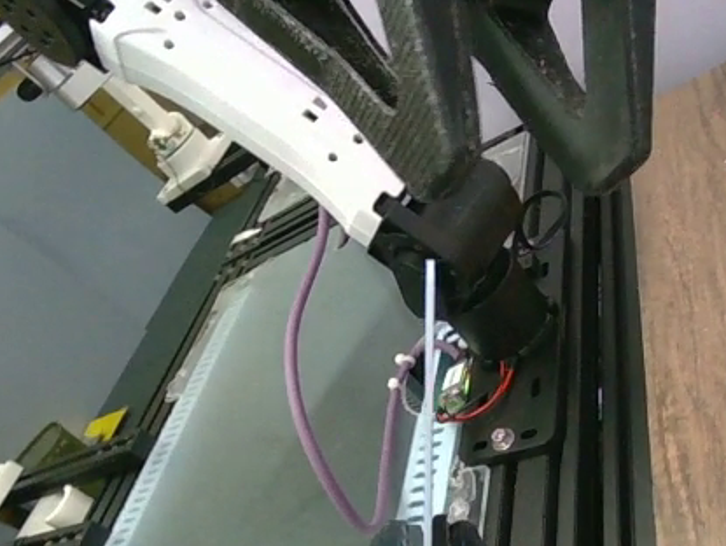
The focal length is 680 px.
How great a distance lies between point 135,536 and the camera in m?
0.652

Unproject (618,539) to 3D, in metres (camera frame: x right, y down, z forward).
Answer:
(0.129, 0.135, 0.329)

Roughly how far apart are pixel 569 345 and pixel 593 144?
1.104 ft

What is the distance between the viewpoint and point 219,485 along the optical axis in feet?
2.015

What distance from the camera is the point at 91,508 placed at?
29.83 inches

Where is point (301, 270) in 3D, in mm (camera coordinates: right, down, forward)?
(-71, -2, 822)

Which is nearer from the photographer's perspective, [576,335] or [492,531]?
[492,531]

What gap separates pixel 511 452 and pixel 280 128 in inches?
9.18

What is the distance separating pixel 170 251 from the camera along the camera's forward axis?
3.930 m

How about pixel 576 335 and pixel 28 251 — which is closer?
pixel 576 335

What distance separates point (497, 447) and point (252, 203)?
0.821 m

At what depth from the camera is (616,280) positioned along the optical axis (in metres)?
0.457

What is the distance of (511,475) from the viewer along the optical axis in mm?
406

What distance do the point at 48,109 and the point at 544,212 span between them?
12.370 ft

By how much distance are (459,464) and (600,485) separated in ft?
0.315

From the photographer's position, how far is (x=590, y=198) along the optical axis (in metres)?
0.544

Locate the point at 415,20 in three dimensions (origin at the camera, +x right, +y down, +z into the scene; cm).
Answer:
(0.8, -3.7, 10.1)

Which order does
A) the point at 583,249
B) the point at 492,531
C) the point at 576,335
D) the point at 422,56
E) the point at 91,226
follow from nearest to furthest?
the point at 422,56, the point at 492,531, the point at 576,335, the point at 583,249, the point at 91,226

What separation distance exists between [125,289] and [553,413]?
3539mm

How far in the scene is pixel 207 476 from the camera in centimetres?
64.1

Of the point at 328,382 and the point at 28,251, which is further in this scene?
the point at 28,251

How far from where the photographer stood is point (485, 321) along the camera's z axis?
431 millimetres

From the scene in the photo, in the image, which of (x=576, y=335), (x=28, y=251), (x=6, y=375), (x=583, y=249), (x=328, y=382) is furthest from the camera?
(x=28, y=251)
